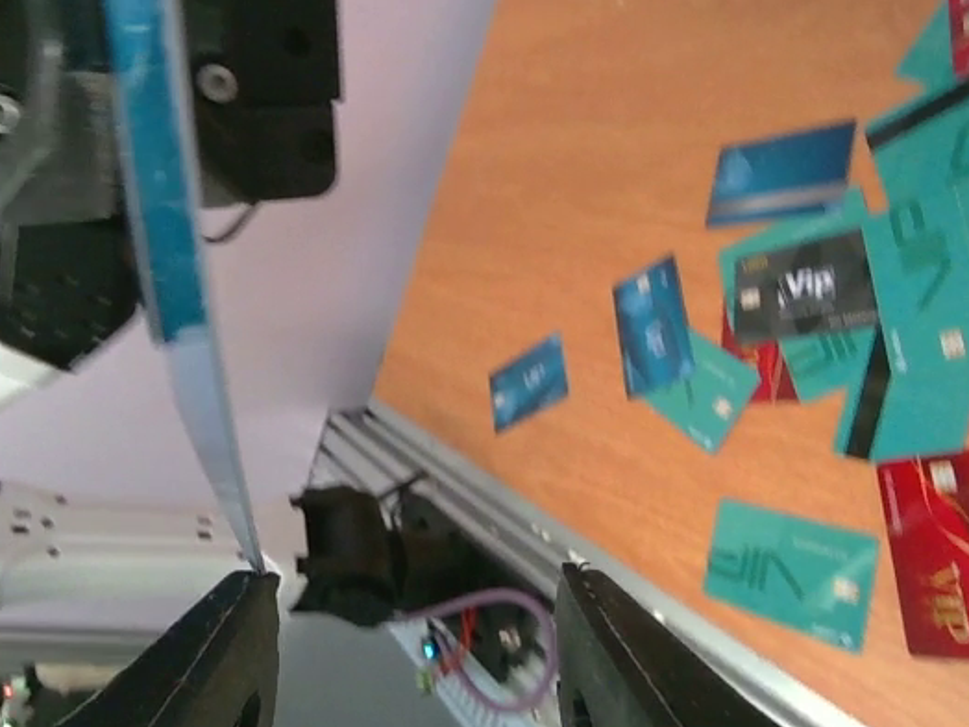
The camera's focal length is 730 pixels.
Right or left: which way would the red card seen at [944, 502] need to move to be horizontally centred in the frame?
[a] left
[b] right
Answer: [a]
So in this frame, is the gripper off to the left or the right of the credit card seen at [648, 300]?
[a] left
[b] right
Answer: [a]
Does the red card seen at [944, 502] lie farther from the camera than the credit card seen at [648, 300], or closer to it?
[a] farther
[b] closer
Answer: [b]
